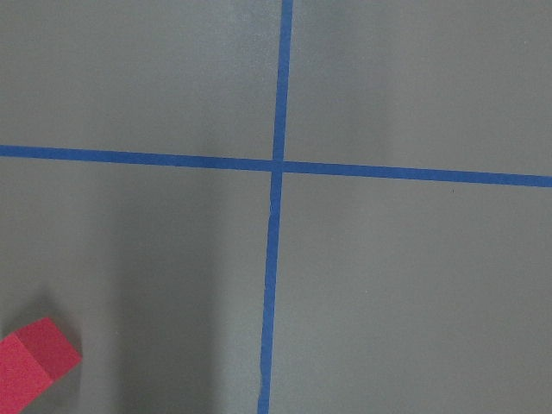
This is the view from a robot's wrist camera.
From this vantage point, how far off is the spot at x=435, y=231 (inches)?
13.9 in from the camera.
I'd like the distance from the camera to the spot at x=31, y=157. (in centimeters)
34.9 cm from the camera.
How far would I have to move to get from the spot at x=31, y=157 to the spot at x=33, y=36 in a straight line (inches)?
Somewhere around 4.2 in.
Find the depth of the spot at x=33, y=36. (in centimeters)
About 35.1 cm from the camera.
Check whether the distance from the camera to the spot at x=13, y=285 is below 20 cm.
no
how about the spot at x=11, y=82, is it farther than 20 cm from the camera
yes
